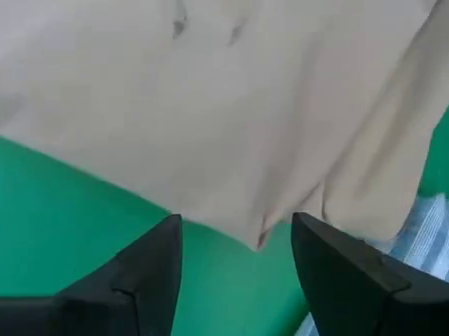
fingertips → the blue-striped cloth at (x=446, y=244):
0.139 m
